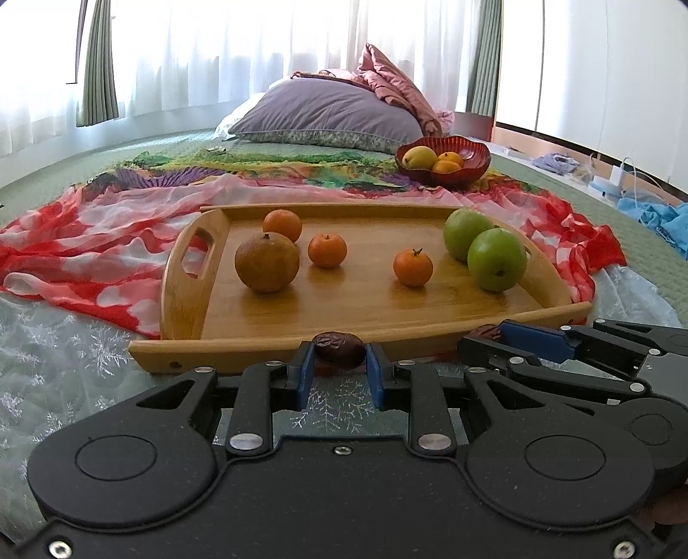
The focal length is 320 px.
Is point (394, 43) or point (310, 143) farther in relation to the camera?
point (394, 43)

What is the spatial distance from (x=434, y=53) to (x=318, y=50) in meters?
0.67

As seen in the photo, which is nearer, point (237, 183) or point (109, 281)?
point (109, 281)

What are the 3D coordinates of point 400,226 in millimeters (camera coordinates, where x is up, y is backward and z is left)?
(56, -398, -73)

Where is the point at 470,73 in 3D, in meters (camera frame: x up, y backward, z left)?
(1.198, -1.569, -0.776)

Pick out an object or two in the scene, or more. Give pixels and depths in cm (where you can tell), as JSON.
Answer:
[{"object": "purple pillow", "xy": [327, 114], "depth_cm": 96.8}, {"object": "dark red date", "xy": [339, 349], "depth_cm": 14.6}, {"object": "brown pomegranate", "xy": [267, 263], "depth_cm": 23.9}, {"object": "wooden tray", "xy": [344, 310], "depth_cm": 25.0}, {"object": "red glass bowl", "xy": [474, 161]}]

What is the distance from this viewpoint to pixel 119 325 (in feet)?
0.69

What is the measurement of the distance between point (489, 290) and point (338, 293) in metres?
0.14

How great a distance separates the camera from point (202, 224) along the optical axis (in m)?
0.31

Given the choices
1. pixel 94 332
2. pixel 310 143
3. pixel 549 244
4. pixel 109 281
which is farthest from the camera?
pixel 310 143

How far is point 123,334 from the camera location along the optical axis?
0.669ft

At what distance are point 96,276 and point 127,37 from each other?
1.77 metres

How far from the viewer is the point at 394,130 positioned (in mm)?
954

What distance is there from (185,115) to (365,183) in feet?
4.66

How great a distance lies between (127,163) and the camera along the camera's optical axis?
754 mm

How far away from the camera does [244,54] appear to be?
1351 millimetres

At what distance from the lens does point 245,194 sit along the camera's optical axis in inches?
18.43

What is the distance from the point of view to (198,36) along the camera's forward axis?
1225 mm
